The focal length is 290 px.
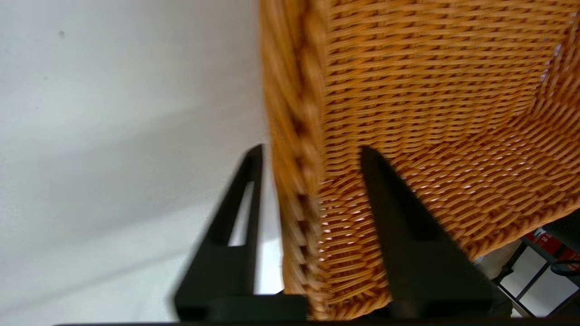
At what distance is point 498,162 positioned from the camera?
0.229m

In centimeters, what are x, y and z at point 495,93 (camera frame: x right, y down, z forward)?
(15.5, -5.7, 22.3)

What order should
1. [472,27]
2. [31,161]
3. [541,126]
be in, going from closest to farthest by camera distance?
[31,161] → [472,27] → [541,126]

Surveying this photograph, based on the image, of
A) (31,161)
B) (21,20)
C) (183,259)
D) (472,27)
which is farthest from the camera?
(183,259)

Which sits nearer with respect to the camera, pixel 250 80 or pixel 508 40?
pixel 250 80

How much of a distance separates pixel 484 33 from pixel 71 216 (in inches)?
10.79

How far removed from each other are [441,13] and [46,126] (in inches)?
8.41

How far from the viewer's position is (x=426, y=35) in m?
0.172

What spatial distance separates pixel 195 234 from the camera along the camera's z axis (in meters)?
0.204

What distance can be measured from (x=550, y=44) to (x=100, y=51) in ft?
0.958

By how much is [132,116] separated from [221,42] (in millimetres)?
58

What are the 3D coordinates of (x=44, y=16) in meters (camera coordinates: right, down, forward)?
(-0.097, -0.058, 0.112)

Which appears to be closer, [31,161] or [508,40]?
[31,161]

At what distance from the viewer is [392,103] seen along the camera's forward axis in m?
0.192

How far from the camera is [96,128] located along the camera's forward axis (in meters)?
0.142

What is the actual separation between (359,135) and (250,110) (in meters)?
0.075

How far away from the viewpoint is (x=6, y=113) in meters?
0.124

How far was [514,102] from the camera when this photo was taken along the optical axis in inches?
9.33

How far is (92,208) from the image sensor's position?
16.4cm

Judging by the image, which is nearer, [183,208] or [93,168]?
[93,168]

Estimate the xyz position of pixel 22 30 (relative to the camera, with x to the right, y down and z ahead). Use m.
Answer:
(-0.105, -0.053, 0.112)

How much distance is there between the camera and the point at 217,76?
151 mm

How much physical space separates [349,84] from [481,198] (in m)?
0.132
